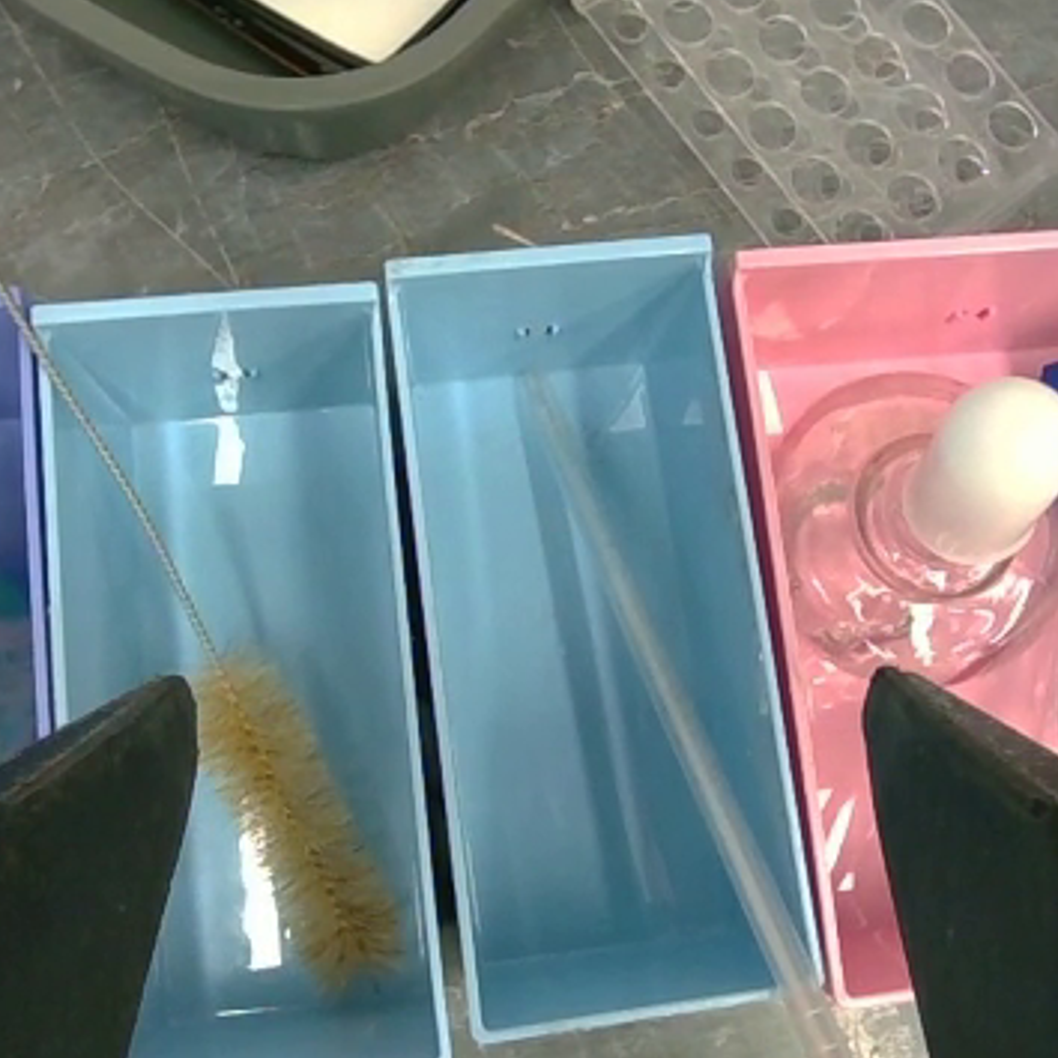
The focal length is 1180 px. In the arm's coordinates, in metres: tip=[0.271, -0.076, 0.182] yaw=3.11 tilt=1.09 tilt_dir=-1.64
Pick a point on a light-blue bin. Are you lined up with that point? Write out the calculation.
Light-blue bin: pixel (602, 916)
Where the gripper would land if it went straight down: (489, 761)
Error right in the image ~ 0.030 m
Error up in the image ~ -0.040 m
Image right, in the arm's axes = (cos(yaw), sin(yaw)) = (cos(3.11), sin(3.11)) = (-1.000, 0.032)
Image up, in the arm's axes = (-sin(yaw), cos(yaw)) = (-0.032, -1.000)
Move = error right * image right + error up * image up = 0.030 * (-1.000, 0.032) + (-0.040) * (-0.032, -1.000) = (-0.029, 0.041) m
Target = tip + move = (0.271, -0.076) + (-0.029, 0.041) = (0.242, -0.035) m
Length of the move = sqrt((-0.029)**2 + 0.041**2) = 0.050 m
Lined up (within 0.02 m)? 0.050 >= 0.02, so no
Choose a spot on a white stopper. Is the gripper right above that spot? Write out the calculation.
White stopper: pixel (999, 458)
Where the gripper would land if it went straight down: (489, 761)
Error right in the image ~ 0.093 m
Error up in the image ~ 0.052 m
Image right, in the arm's axes = (cos(yaw), sin(yaw)) = (cos(3.11), sin(3.11)) = (-1.000, 0.032)
Image up, in the arm's axes = (-sin(yaw), cos(yaw)) = (-0.032, -1.000)
Move = error right * image right + error up * image up = 0.093 * (-1.000, 0.032) + 0.052 * (-0.032, -1.000) = (-0.095, -0.049) m
Target = tip + move = (0.271, -0.076) + (-0.095, -0.049) = (0.176, -0.125) m
Length of the move = sqrt((-0.095)**2 + (-0.049)**2) = 0.107 m
Lined up (within 0.02 m)? 0.107 >= 0.02, so no
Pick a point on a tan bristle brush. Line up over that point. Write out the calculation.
Tan bristle brush: pixel (264, 757)
Where the gripper would land if it went straight down: (489, 761)
Error right in the image ~ -0.053 m
Error up in the image ~ -0.001 m
Image right, in the arm's axes = (cos(yaw), sin(yaw)) = (cos(3.11), sin(3.11)) = (-1.000, 0.032)
Image up, in the arm's axes = (-sin(yaw), cos(yaw)) = (-0.032, -1.000)
Move = error right * image right + error up * image up = -0.053 * (-1.000, 0.032) + (-0.001) * (-0.032, -1.000) = (0.053, -0.001) m
Target = tip + move = (0.271, -0.076) + (0.053, -0.001) = (0.324, -0.077) m
Length of the move = sqrt(0.053**2 + (-0.001)**2) = 0.053 m
Lined up already (within 0.02 m)? 0.053 >= 0.02, so no
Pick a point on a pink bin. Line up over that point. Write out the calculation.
Pink bin: pixel (975, 309)
Where the gripper would land if it went straight down: (489, 761)
Error right in the image ~ 0.126 m
Error up in the image ~ 0.116 m
Image right, in the arm's axes = (cos(yaw), sin(yaw)) = (cos(3.11), sin(3.11)) = (-1.000, 0.032)
Image up, in the arm's axes = (-sin(yaw), cos(yaw)) = (-0.032, -1.000)
Move = error right * image right + error up * image up = 0.126 * (-1.000, 0.032) + 0.116 * (-0.032, -1.000) = (-0.130, -0.112) m
Target = tip + move = (0.271, -0.076) + (-0.130, -0.112) = (0.141, -0.188) m
Length of the move = sqrt((-0.130)**2 + (-0.112)**2) = 0.172 m
Lined up already (within 0.02 m)? 0.172 >= 0.02, so no
